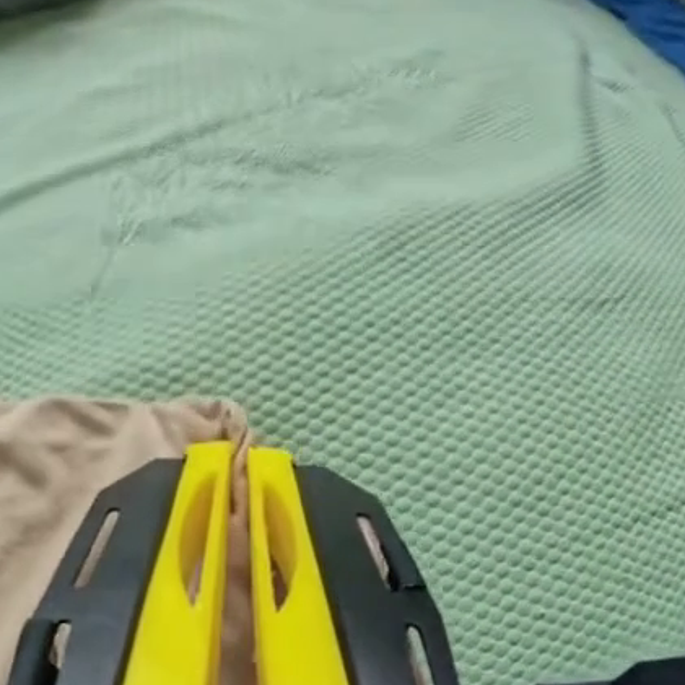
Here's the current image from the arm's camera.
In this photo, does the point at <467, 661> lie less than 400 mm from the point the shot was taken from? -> yes
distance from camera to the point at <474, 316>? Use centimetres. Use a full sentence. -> The distance from the camera to the point at <474, 316> is 26.5 cm.
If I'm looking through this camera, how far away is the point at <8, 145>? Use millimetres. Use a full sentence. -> The point at <8, 145> sits 334 mm from the camera.
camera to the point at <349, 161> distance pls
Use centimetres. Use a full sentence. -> From where the picture was taken, the point at <349, 161> is about 34.3 cm away.
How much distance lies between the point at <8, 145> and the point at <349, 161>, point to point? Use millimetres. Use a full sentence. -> The distance from the point at <8, 145> to the point at <349, 161> is 303 mm.
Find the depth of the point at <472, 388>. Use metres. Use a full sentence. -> The range from the camera to the point at <472, 388> is 0.241 m.
